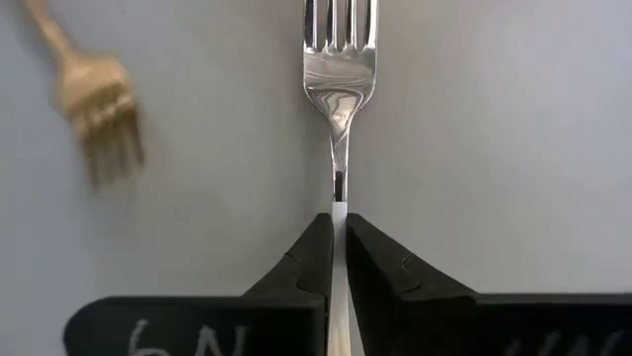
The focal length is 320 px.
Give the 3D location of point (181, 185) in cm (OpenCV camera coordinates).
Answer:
(-5.0, 0.4, 12.1)

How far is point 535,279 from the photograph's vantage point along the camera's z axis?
12.4 cm

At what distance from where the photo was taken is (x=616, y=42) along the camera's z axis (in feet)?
0.423

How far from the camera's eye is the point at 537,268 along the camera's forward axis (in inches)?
4.89

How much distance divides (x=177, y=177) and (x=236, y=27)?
0.204ft

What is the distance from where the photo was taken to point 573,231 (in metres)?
0.125

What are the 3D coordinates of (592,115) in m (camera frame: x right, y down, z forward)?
(0.112, -0.024, 0.128)

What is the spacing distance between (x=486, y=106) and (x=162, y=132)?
0.414ft

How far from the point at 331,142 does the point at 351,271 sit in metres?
0.048

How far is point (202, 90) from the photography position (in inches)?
4.82

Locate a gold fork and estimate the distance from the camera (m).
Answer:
(96, 87), 0.117 m

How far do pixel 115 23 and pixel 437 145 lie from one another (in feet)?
0.437

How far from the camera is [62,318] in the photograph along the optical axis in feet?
0.385

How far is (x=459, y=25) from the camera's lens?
0.127 metres

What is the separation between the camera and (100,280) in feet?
0.388
